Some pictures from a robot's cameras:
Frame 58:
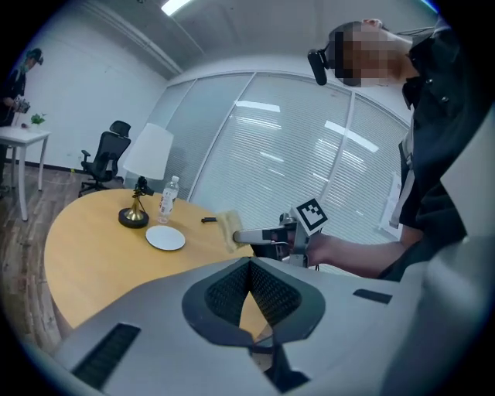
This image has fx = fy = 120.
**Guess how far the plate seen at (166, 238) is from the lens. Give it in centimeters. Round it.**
39

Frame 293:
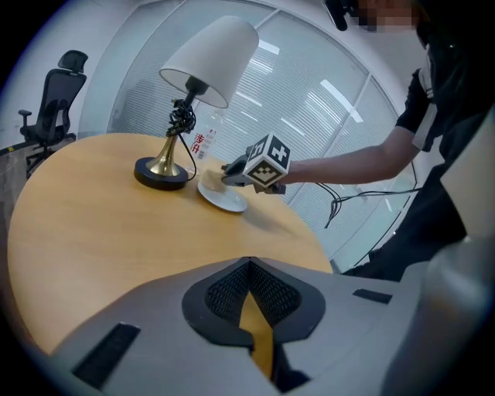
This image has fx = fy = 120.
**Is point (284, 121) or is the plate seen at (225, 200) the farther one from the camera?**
point (284, 121)

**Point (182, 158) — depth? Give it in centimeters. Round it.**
43

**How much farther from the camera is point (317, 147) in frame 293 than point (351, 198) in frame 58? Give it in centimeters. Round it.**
14

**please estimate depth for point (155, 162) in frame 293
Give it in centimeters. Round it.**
21

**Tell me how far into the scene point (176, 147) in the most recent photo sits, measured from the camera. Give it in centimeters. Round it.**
52

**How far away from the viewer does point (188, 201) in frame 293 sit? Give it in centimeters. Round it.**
24

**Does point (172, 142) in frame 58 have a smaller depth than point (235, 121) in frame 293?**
no

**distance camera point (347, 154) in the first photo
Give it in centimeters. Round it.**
71

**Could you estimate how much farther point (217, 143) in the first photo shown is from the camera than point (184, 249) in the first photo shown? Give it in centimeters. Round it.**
71

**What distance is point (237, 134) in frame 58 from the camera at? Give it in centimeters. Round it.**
104

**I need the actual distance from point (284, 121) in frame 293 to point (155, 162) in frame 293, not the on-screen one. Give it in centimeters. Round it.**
91

